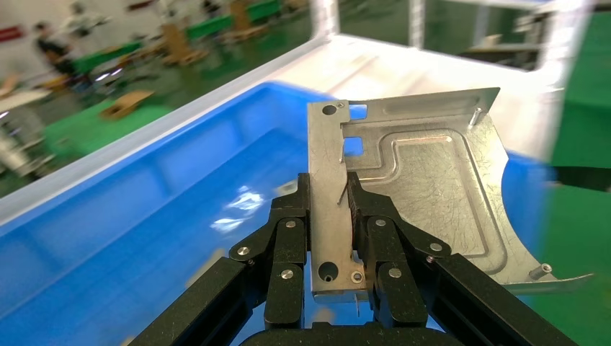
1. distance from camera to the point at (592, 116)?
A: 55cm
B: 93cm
B: 93cm
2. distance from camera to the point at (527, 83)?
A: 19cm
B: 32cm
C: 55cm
C: 55cm
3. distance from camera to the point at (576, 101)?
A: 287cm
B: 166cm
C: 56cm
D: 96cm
D: 96cm
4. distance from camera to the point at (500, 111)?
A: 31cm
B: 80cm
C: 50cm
C: 50cm
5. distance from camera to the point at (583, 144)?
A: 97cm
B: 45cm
A: 97cm
